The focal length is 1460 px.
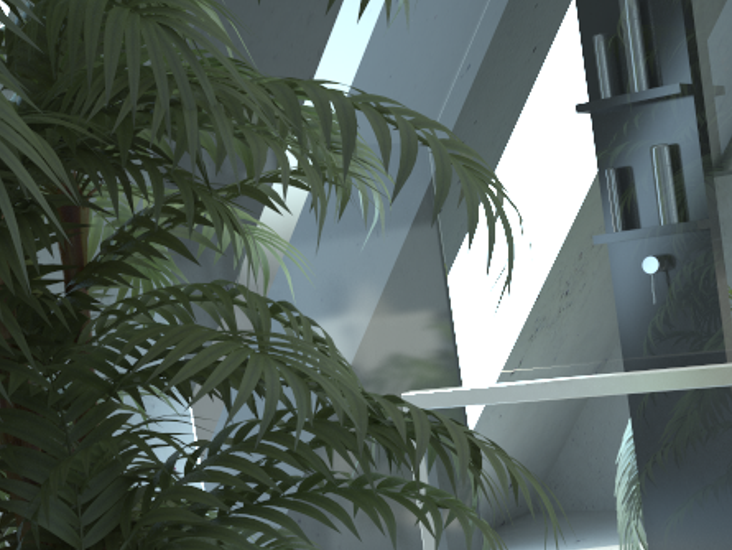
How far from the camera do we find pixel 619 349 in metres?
2.32

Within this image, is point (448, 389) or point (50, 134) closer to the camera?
point (50, 134)

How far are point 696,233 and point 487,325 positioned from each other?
1.32 ft

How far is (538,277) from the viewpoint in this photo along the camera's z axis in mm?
2389

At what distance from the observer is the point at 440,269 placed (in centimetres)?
250

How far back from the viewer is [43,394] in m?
1.33

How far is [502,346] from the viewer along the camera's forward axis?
8.00ft

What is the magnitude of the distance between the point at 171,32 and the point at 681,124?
1316 millimetres

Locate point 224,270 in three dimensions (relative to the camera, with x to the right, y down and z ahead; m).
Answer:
(-0.27, -0.01, 2.77)

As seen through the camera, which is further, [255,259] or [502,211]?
[255,259]

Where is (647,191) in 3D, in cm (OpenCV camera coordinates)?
(44, -13, 227)

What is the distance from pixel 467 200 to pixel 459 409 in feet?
4.33

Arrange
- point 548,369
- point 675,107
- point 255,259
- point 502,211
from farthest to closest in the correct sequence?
point 548,369
point 675,107
point 255,259
point 502,211

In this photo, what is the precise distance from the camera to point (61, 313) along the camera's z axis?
1.30 metres

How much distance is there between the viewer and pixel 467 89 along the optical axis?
244 centimetres

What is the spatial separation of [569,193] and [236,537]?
1.22m

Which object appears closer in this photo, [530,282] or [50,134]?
[50,134]

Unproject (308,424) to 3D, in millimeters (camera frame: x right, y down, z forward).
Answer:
(-51, 133, 1292)

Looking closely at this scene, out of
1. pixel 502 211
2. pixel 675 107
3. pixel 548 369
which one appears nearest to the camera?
pixel 502 211

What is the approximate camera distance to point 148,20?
1080 millimetres

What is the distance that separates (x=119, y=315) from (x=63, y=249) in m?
0.11

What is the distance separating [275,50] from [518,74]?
0.50m

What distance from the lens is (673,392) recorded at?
2.27m
